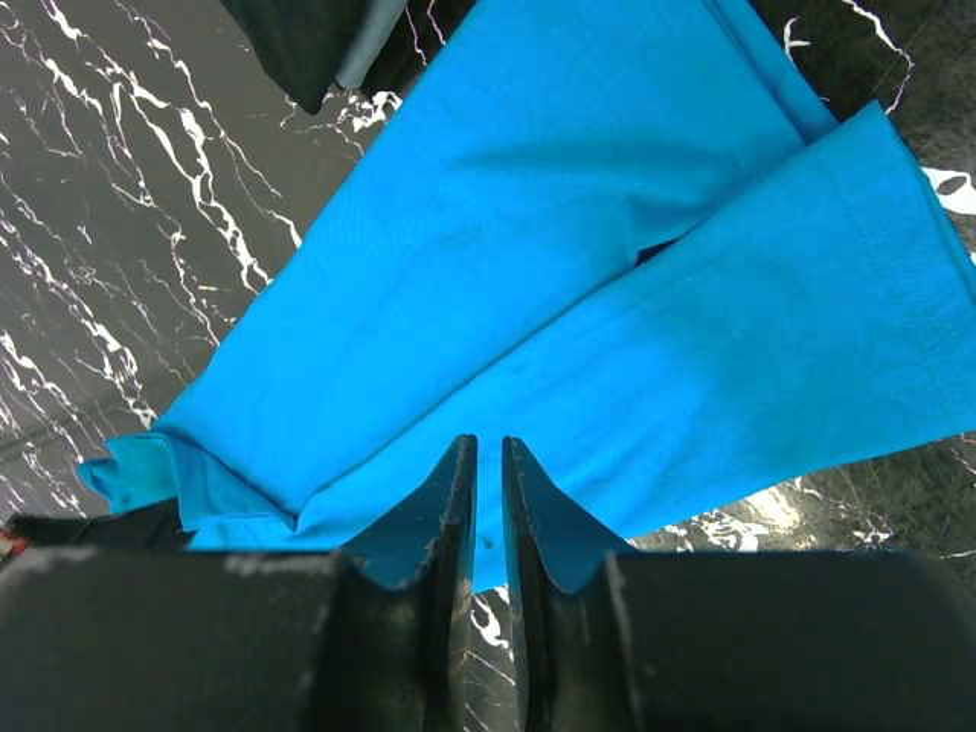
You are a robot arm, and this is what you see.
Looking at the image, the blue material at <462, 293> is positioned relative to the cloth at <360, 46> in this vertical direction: down.
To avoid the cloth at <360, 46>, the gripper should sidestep right.
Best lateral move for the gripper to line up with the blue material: left.
